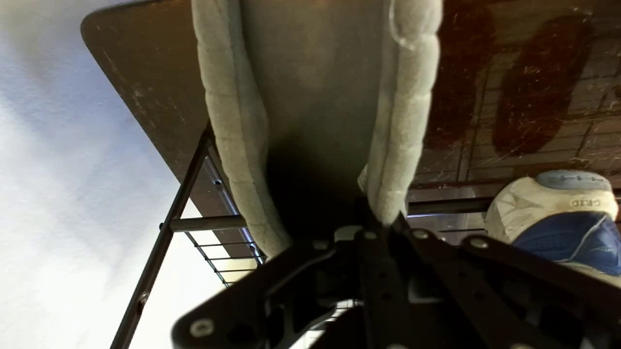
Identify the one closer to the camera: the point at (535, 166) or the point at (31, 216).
The point at (535, 166)

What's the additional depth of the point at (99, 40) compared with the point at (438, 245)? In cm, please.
Approx. 26.6 cm

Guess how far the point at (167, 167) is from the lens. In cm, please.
Approx. 95.4 cm

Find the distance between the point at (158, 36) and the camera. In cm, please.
Approx. 37.9 cm

